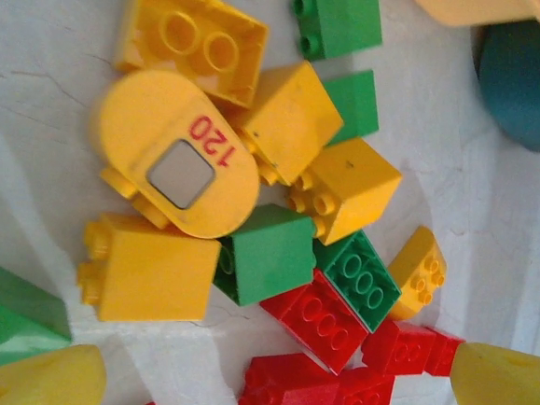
Suppose a light puff of air blows the green block near <266, 253> slightly toward the camera's left. Do the green block near <266, 253> and the yellow oval brick near <177, 154> end up further apart or closer together?

closer together

If a person described the green block near <266, 253> as being to the left of the yellow oval brick near <177, 154> here, did they get it right?

no

When handing tools across in bottom-to-top image order, which of the green block near <266, 253> or the yellow oval brick near <177, 154> passes over last?

the yellow oval brick

